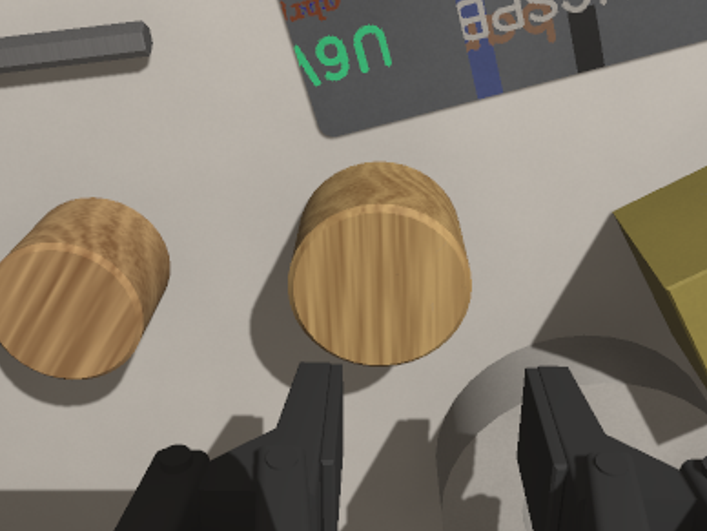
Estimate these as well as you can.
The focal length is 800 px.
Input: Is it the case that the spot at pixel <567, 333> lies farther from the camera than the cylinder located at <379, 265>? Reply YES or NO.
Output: YES
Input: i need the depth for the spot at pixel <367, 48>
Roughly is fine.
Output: The depth of the spot at pixel <367, 48> is 16 centimeters.
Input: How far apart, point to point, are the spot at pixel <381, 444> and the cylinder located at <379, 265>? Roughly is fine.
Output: The straight-line distance between the spot at pixel <381, 444> and the cylinder located at <379, 265> is 7 centimeters.
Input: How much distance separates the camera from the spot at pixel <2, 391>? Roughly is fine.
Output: Relative to the camera, the spot at pixel <2, 391> sits at a depth of 20 centimeters.
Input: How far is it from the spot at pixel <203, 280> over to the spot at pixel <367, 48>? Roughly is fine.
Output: distance from the spot at pixel <203, 280> to the spot at pixel <367, 48> is roughly 7 centimeters
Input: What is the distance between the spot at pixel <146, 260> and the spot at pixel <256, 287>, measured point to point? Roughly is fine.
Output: The vector from the spot at pixel <146, 260> to the spot at pixel <256, 287> has a length of 3 centimeters.
